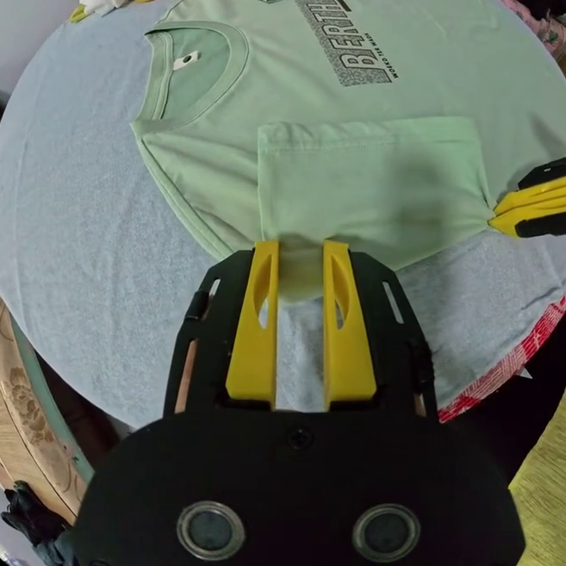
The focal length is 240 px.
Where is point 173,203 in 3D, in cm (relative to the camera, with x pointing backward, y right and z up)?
(-19.5, -9.8, 6.7)

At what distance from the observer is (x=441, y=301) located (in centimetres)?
18.6

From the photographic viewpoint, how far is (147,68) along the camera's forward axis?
206 mm

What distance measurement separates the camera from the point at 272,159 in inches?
7.44

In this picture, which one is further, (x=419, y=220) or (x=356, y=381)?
(x=419, y=220)

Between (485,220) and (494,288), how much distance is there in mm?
67

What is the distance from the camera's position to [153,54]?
7.96 inches

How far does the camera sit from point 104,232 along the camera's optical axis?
8.02 inches

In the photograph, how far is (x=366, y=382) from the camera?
6.7 centimetres

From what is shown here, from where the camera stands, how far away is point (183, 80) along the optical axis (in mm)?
200

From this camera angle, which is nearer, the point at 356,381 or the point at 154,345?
the point at 356,381

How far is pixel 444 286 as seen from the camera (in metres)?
0.186

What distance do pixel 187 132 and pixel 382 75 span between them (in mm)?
222

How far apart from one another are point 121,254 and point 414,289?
10.49 inches

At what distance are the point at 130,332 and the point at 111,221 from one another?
4.29 inches

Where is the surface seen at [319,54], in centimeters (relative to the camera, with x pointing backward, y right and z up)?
(-19.4, 3.7, 25.5)

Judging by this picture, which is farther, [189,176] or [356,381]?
[189,176]

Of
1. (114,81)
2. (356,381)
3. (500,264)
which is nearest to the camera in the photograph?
(356,381)

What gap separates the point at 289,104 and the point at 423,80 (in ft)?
0.554

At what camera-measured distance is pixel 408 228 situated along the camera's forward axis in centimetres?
18.4

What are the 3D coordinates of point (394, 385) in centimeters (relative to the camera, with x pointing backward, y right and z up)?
(-6.5, 3.3, -3.1)

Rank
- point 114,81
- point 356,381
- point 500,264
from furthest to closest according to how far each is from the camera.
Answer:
point 114,81
point 500,264
point 356,381

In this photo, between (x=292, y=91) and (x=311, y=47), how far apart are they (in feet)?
0.272
